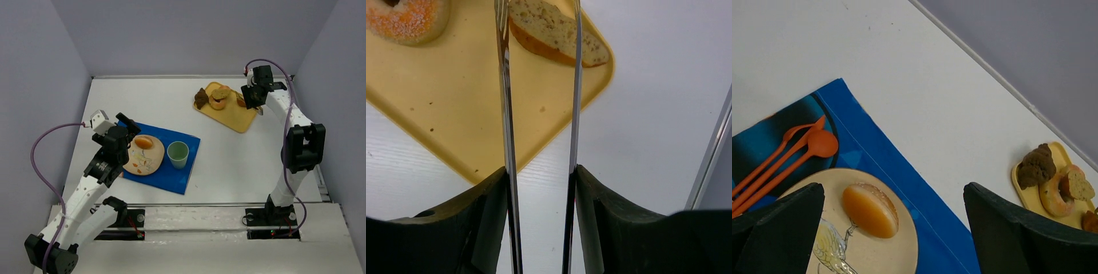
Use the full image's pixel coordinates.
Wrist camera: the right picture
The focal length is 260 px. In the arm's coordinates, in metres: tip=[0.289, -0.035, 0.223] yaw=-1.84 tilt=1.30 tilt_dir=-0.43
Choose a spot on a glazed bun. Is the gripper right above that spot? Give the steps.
Glazed bun: pixel (870, 210)
Spot straight below the gripper: (821, 225)
Error right in the picture ~ 0.045 m
Error up in the picture ~ 0.015 m
Picture right, in the arm's axes = (cos(yaw), sin(yaw)) = (cos(-1.84), sin(-1.84)) = (-0.266, -0.964)
Picture up, in the arm's axes = (-sin(yaw), cos(yaw)) = (0.964, -0.266)
Move = error right * picture right + error up * picture up = 0.045 * (-0.266, -0.964) + 0.015 * (0.964, -0.266) = (0.002, -0.047) m
Target = tip + move = (0.289, -0.035) + (0.002, -0.047) = (0.291, -0.082) m
Length of the move = sqrt(0.002**2 + (-0.047)**2) = 0.047 m
Lined up (within 0.02 m)? 0.047 >= 0.02, so no
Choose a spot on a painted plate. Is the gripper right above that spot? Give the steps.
Painted plate: pixel (882, 267)
Spot straight below the gripper: (821, 225)
Error right in the picture ~ 0.081 m
Error up in the picture ~ -0.048 m
Picture right, in the arm's axes = (cos(yaw), sin(yaw)) = (cos(-1.84), sin(-1.84)) = (-0.266, -0.964)
Picture up, in the arm's axes = (-sin(yaw), cos(yaw)) = (0.964, -0.266)
Move = error right * picture right + error up * picture up = 0.081 * (-0.266, -0.964) + (-0.048) * (0.964, -0.266) = (-0.068, -0.065) m
Target = tip + move = (0.289, -0.035) + (-0.068, -0.065) = (0.221, -0.100) m
Length of the move = sqrt((-0.068)**2 + (-0.065)**2) = 0.094 m
Lined up (within 0.02 m)? 0.094 >= 0.02, so no
